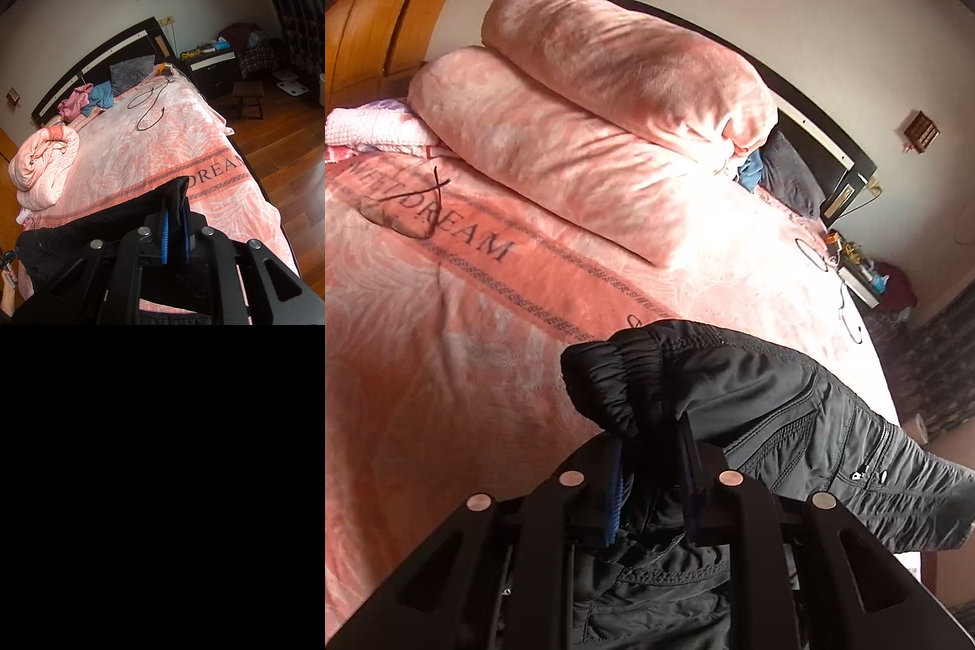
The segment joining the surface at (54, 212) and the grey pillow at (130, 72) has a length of 126.5 centimetres.
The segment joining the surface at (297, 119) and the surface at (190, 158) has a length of 108.1 centimetres.
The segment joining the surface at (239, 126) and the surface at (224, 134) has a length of 71.3 centimetres.
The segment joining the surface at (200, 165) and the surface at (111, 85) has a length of 126.9 centimetres.
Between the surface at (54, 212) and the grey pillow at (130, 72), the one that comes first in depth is the surface at (54, 212).
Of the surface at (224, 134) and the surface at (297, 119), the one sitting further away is the surface at (297, 119).
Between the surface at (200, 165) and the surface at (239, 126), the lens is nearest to the surface at (200, 165).
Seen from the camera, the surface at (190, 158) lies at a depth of 48.6 centimetres.
